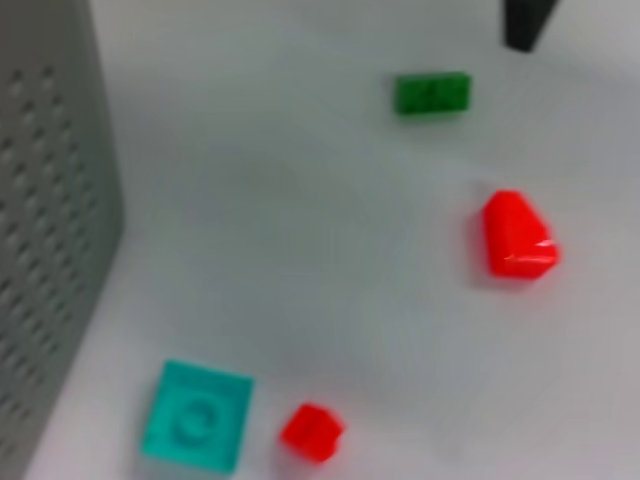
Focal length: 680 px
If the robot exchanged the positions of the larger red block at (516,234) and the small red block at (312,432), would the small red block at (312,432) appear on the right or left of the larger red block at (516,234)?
Right
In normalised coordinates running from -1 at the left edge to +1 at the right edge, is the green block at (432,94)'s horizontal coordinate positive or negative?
Positive
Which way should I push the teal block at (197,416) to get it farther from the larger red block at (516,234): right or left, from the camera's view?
Left
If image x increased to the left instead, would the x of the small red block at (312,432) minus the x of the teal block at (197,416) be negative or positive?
Negative
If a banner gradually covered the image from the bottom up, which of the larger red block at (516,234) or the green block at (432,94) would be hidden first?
The larger red block
